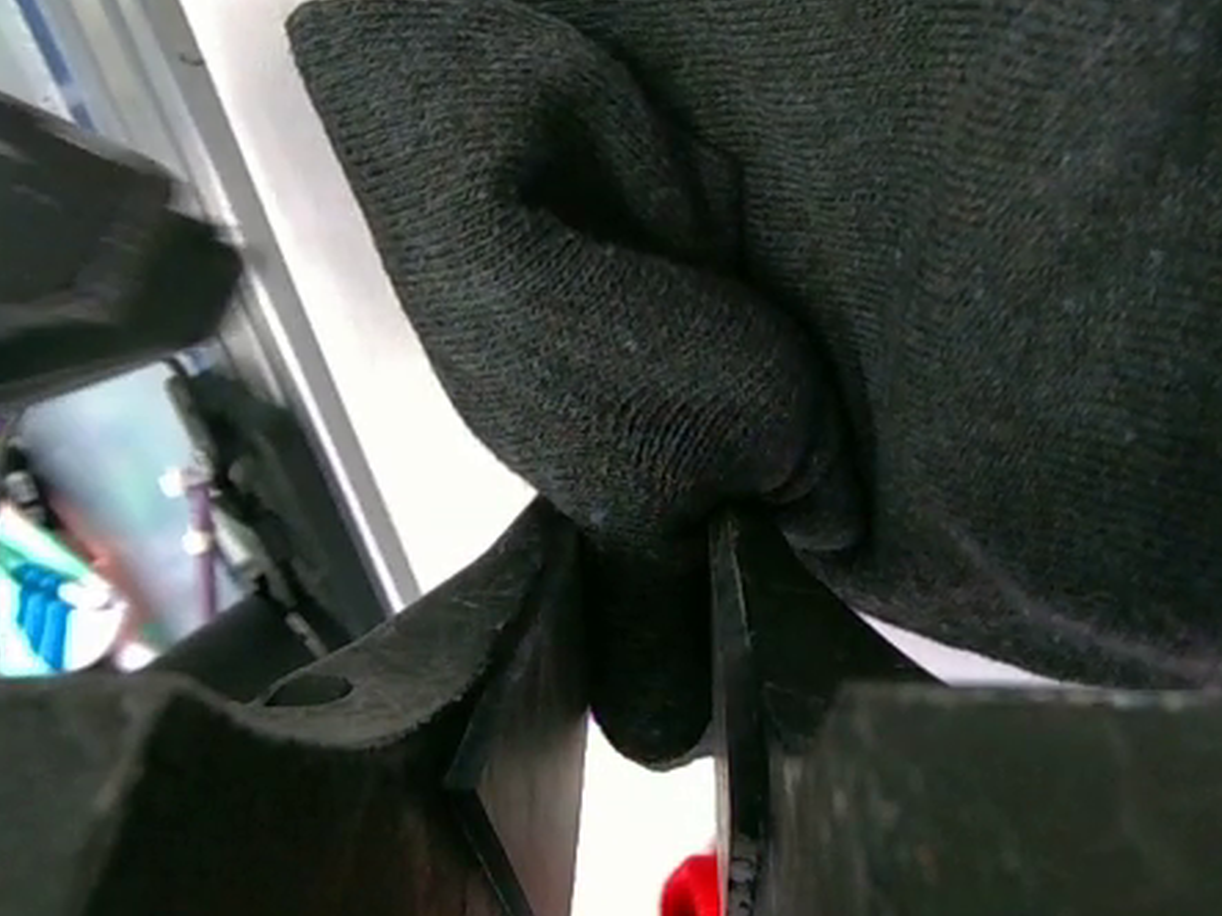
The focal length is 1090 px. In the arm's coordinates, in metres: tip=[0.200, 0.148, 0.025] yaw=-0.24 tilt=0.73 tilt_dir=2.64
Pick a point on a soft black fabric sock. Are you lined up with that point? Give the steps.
Soft black fabric sock: at (1033, 200)
Spot straight below the gripper: (656, 487)
Offset right in the picture ≈ 0.044 m
Offset up in the picture ≈ 0.064 m
Picture right, in the arm's axes = (cos(yaw), sin(yaw)) = (cos(-0.24), sin(-0.24)) = (0.971, -0.238)
Picture up, in the arm's axes = (-sin(yaw), cos(yaw)) = (0.238, 0.971)
Move = offset right * picture right + offset up * picture up = 0.044 * (0.971, -0.238) + 0.064 * (0.238, 0.971) = (0.058, 0.052) m
Goal = tip + move = (0.200, 0.148) + (0.058, 0.052) = (0.258, 0.200) m
Distance to move = sqrt(0.058^2 + 0.052^2) = 0.078 m
Lined up (within 0.02 m)? 0.078 >= 0.02, so no
